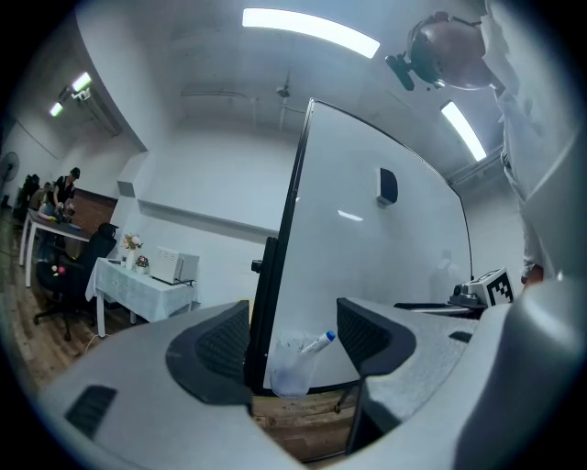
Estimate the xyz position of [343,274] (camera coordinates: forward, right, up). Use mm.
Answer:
(282, 104, -85)

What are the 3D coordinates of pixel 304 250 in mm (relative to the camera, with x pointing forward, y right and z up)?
(273, 18, -31)

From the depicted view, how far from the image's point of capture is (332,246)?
0.289 metres

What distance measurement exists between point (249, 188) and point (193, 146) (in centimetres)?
114.1

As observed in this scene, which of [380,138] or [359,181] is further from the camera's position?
[380,138]

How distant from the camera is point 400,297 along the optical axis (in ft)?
1.010

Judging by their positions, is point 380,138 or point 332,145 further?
point 380,138

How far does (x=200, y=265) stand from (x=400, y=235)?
1.722m

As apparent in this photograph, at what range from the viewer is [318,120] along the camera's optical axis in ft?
1.237

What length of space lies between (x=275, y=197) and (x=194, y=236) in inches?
41.83

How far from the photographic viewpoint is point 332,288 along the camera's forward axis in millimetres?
269

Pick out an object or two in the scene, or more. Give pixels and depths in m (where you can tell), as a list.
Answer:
- cup (296, 363)
- appliance (169, 264): 0.867 m

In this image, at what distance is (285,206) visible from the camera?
287 mm

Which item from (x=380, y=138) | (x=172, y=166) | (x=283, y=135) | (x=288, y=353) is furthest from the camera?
(x=283, y=135)

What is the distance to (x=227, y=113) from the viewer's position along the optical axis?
1607mm

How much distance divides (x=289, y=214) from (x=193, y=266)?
1.458 m

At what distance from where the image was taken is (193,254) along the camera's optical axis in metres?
1.352

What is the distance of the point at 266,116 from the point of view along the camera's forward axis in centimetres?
164.3
